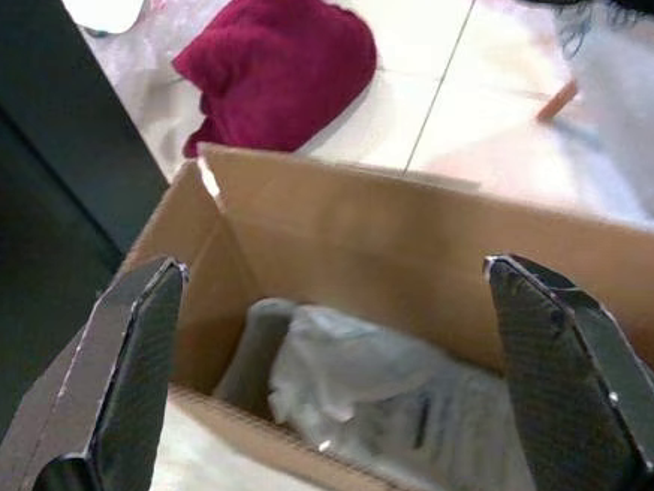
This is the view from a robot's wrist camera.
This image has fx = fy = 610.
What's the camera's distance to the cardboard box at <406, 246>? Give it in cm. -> Roughly 51.7 cm.
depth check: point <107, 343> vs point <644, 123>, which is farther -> Point <644, 123>.
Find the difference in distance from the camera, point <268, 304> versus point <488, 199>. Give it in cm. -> Roughly 25.9 cm.
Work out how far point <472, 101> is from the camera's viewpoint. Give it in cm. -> Roughly 98.3 cm.
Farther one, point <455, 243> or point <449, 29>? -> Point <449, 29>.
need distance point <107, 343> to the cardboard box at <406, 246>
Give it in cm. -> Roughly 45.0 cm.
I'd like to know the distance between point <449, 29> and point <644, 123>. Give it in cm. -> Roughly 49.6 cm.
